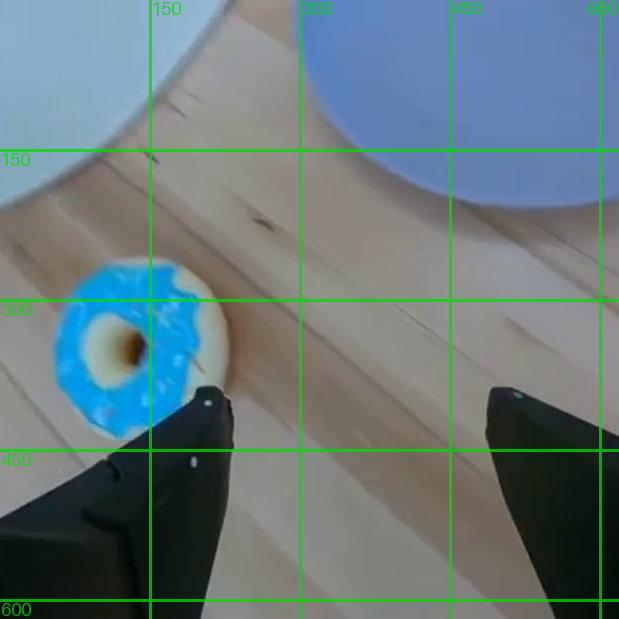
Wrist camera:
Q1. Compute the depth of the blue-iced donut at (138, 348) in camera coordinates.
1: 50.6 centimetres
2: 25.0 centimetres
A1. 2: 25.0 centimetres

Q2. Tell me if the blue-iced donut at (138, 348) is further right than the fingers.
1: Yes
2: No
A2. 2: No

